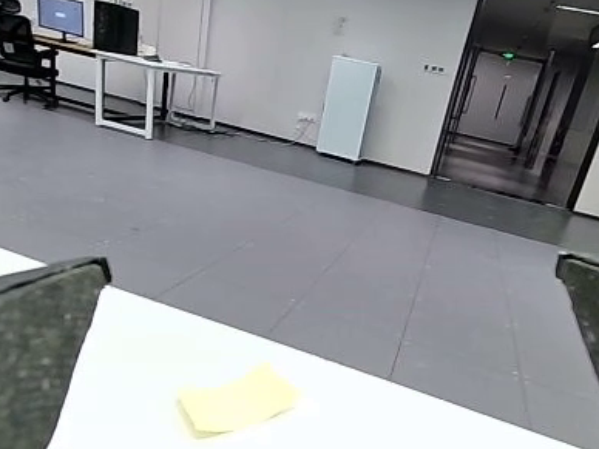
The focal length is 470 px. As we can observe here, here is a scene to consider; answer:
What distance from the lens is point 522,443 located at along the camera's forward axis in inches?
14.55

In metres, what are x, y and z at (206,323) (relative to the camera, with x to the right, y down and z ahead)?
(-0.094, 0.102, 0.489)

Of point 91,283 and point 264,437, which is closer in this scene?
point 91,283

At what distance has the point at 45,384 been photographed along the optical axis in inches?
3.27

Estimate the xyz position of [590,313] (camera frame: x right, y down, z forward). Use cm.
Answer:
(5.3, 1.6, 7.9)

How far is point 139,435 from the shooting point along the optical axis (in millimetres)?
333

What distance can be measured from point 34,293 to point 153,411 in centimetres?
31.1

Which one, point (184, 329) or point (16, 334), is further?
point (184, 329)

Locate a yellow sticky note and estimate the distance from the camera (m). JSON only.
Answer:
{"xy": [238, 398], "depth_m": 0.380}

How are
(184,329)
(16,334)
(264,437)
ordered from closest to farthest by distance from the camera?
(16,334)
(264,437)
(184,329)

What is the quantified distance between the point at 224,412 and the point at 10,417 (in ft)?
1.015

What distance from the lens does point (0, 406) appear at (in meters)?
0.072

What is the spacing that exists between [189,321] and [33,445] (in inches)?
16.46

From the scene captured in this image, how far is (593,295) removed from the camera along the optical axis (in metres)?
0.078

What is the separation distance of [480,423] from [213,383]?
23.6 centimetres

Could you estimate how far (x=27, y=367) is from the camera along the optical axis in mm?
79

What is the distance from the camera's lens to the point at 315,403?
38.8cm

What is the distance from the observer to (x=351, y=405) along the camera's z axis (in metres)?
0.394
